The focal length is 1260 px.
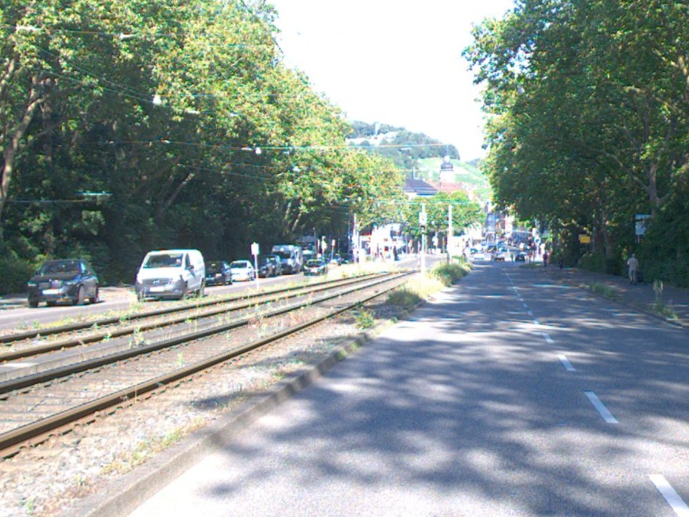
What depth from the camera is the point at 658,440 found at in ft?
36.2

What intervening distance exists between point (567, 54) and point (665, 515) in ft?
150

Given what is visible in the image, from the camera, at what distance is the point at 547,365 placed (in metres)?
19.2

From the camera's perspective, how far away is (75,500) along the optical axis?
765 centimetres

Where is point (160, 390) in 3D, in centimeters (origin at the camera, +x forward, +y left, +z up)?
(1428, 200, -139)

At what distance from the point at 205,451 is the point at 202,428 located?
0.76 m

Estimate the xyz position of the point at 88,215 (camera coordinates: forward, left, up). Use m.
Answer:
(67.30, 13.05, 2.09)

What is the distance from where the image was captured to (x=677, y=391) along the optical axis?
50.6ft

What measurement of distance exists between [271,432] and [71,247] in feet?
202

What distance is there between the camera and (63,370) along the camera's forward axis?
58.2 feet

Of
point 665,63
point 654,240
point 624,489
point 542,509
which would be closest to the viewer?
point 542,509

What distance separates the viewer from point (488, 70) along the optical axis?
56.9 metres

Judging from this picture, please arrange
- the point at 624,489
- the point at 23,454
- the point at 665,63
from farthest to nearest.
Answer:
the point at 665,63 → the point at 23,454 → the point at 624,489

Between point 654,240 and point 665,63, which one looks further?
point 654,240

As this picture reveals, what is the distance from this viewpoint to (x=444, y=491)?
8.55 m

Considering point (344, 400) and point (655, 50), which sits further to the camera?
point (655, 50)

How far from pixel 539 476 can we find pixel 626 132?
69747 millimetres

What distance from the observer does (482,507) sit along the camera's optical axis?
26.6 ft

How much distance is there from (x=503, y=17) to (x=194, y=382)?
1688 inches

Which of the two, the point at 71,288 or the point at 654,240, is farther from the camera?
the point at 654,240

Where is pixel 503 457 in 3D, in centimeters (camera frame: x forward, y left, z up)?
(1009, -128, -152)

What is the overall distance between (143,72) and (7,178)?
27.2 feet

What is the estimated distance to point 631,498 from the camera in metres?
8.25
